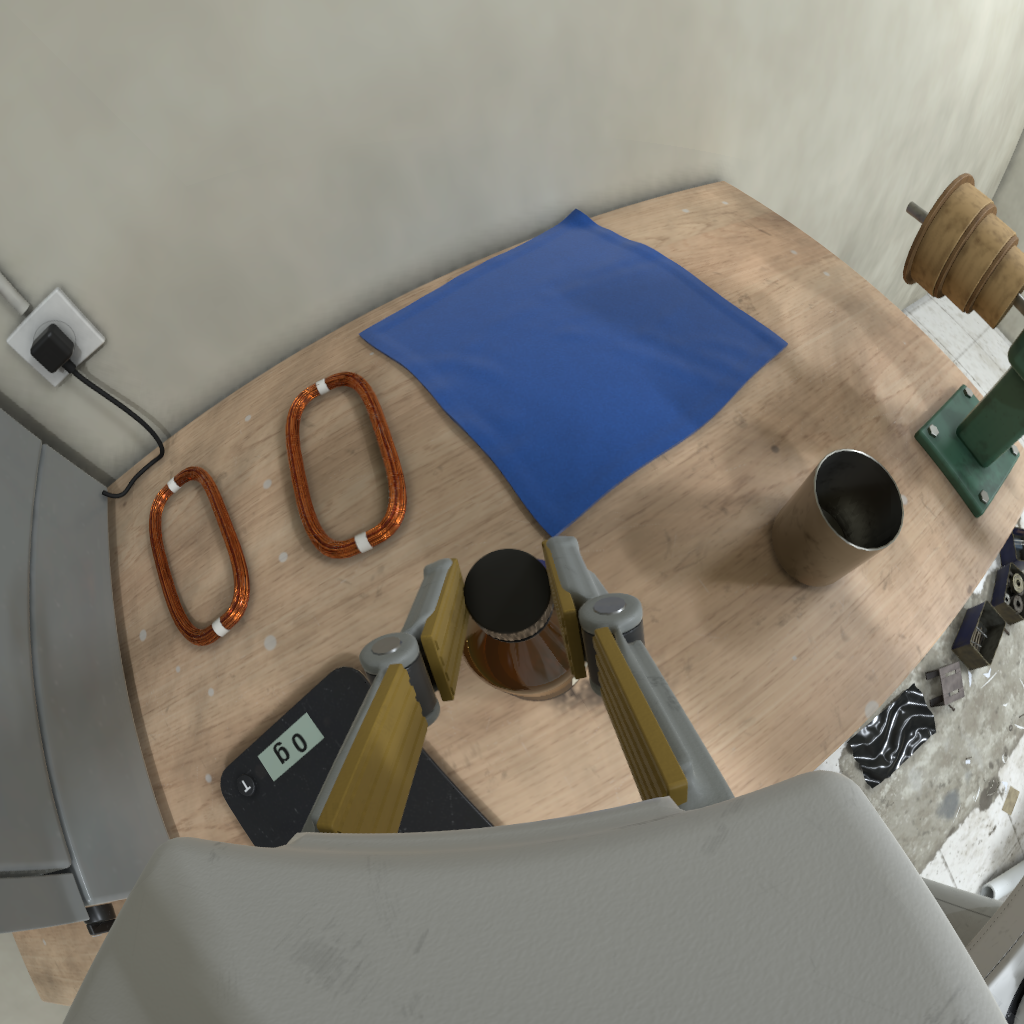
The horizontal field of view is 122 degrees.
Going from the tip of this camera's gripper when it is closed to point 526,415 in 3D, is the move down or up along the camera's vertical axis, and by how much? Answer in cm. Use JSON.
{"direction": "up", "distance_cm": 11.5}

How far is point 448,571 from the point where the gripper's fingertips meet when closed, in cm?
2.3

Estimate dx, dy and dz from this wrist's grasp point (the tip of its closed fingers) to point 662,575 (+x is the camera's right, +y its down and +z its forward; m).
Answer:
(0.115, 0.017, 0.178)

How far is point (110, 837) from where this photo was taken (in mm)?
216

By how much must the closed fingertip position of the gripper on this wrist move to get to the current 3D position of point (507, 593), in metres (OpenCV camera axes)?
(0.001, 0.000, 0.009)

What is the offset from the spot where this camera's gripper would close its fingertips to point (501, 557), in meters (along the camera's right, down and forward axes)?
(-0.002, -0.013, 0.016)

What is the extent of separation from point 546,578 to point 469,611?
0.103ft

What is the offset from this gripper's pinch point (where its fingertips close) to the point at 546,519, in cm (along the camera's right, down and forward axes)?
(2.9, -2.5, 20.2)

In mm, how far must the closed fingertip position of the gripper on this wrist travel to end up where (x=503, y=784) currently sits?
204

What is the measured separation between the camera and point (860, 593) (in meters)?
0.316

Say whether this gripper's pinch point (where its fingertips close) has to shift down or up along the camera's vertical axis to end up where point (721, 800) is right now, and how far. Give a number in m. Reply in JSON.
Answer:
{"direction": "down", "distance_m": 0.018}

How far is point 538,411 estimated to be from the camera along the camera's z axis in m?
0.418

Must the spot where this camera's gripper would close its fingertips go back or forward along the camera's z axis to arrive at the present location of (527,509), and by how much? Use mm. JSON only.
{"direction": "forward", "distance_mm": 212}

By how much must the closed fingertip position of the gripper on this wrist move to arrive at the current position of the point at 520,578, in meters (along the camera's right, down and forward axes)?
(0.006, -0.005, 0.011)

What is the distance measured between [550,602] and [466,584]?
3.3 centimetres

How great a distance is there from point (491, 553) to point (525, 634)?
0.112 ft

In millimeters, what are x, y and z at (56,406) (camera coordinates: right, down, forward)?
(-504, -117, 355)

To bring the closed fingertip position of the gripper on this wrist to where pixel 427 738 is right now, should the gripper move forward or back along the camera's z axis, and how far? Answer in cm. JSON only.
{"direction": "forward", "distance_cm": 14.8}

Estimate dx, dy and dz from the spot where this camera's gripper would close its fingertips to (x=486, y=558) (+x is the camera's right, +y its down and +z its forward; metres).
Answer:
(-0.008, -0.013, 0.016)

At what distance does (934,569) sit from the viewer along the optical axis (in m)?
0.310
